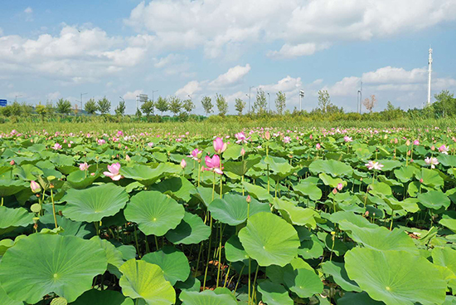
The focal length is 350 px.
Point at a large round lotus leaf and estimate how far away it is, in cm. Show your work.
Location: (94, 202)
Endpoints: (64, 209), (128, 196)
Span in the image = sqrt((128 - 64)**2 + (209 - 196)**2) = 65 px
True span ~ 48.0 cm
Distance = focal length * true span / span in the image = 350 * 48.0 / 65 = 258.5 cm
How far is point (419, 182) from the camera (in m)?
3.21
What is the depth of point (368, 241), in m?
2.55
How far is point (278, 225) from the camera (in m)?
2.48
